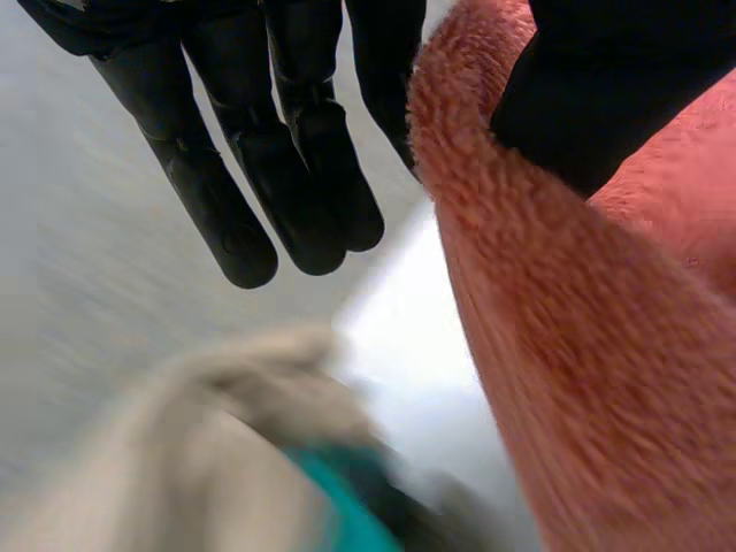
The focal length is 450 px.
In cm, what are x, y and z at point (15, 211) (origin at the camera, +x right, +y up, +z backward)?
(-36.0, 7.0, -45.5)

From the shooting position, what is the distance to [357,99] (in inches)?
24.21

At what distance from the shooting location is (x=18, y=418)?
0.45 metres

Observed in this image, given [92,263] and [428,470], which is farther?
[92,263]

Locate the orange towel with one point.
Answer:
(575, 346)

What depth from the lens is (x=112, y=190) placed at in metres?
0.49

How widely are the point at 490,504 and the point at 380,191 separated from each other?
0.45 metres

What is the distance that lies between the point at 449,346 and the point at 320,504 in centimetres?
24.4

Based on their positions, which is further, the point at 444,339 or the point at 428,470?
the point at 444,339

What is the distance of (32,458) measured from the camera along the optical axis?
45.8 cm

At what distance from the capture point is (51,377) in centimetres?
46.5

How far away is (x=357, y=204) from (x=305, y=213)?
0.02m

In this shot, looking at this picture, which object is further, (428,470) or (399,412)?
(399,412)

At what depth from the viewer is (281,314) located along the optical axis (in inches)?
22.30

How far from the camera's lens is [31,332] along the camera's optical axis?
0.46m

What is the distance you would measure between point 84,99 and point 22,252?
17.5 centimetres

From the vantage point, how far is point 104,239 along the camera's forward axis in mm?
487

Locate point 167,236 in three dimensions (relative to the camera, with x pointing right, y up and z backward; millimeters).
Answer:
(-230, 50, -513)
